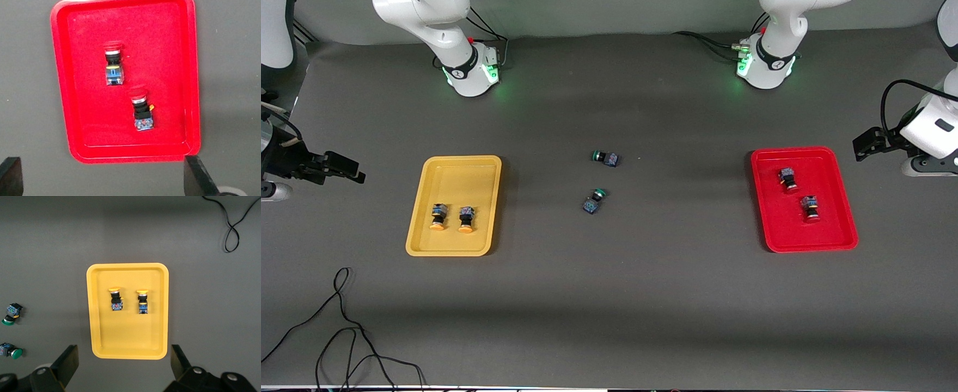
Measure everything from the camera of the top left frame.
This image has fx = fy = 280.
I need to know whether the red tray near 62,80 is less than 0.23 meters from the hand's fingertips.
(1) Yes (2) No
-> 2
